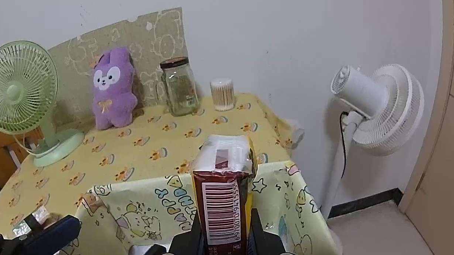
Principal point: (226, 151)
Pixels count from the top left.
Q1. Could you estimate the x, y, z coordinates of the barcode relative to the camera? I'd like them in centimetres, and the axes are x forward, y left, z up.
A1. (8.6, 0.2, -1.5)

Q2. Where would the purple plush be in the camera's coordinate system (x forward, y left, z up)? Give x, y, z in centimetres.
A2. (53.3, 29.4, 15.0)

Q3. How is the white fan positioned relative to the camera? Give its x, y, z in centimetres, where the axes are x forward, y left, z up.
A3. (50.3, -44.6, 15.9)

